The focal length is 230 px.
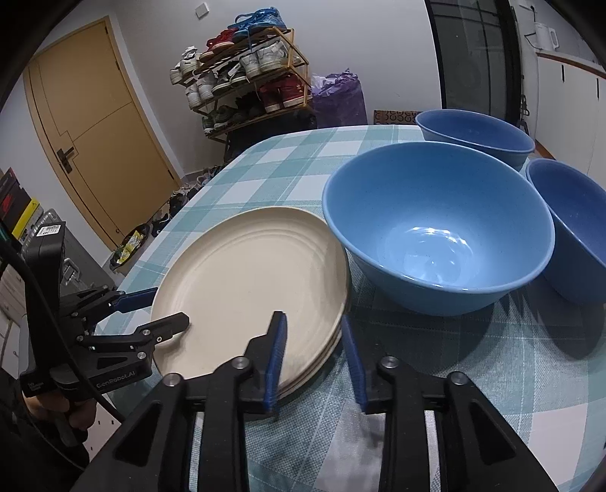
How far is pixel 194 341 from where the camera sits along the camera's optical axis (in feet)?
0.59

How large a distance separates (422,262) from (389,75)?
1.14 metres

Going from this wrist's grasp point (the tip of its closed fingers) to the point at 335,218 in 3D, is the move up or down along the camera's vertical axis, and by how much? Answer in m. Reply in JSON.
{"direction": "up", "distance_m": 0.064}

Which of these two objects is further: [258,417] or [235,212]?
[235,212]

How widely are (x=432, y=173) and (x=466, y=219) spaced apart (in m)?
0.06

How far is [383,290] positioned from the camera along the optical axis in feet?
0.44

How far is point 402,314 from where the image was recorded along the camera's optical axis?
0.17 m

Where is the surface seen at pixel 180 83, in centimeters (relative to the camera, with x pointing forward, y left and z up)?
(88.3, 78.3, 104.4)

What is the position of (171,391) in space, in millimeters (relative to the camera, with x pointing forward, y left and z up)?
(57, 47, -42)

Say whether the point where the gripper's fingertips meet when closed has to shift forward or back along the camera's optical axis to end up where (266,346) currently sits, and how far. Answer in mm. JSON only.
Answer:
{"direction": "back", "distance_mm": 41}

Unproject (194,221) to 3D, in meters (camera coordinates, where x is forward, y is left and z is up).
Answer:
(0.371, 0.211, 0.072)

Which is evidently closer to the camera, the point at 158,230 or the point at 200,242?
the point at 200,242

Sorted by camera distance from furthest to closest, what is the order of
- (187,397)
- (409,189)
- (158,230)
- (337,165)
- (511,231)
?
(158,230) > (337,165) > (409,189) > (511,231) > (187,397)

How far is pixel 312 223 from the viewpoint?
216mm

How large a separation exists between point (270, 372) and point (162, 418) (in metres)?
0.04

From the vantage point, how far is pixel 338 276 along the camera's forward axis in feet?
0.57

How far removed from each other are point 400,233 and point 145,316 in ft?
1.07

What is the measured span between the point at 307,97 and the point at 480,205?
1.09 metres

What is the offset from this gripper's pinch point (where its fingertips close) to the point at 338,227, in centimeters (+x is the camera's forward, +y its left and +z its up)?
(0.6, -1.3, 5.7)

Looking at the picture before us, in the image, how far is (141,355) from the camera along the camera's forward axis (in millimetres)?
121

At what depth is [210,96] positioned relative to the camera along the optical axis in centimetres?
87.7

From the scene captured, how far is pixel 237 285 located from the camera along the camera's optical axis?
21.4 centimetres

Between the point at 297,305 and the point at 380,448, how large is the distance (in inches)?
5.00

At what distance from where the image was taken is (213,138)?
120.2 centimetres

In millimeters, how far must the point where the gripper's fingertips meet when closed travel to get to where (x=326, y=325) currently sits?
30

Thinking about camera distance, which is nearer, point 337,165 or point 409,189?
point 409,189

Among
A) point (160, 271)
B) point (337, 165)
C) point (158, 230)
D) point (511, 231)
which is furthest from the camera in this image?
point (158, 230)
